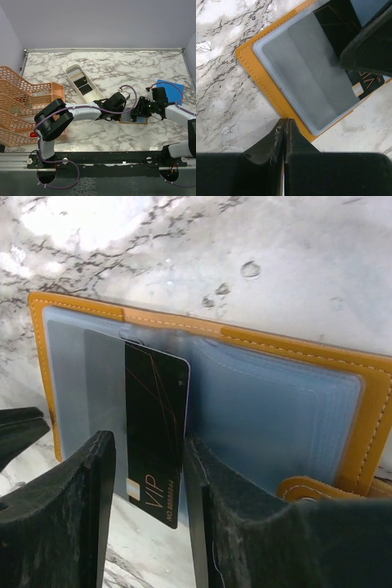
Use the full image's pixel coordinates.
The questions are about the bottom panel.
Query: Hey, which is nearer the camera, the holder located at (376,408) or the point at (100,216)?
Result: The holder located at (376,408).
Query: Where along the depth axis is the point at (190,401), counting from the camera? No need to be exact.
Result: 14 cm.
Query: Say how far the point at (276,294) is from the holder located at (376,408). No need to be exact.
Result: 5 cm.
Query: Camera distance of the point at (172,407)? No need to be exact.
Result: 14 cm.
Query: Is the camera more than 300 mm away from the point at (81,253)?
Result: No.
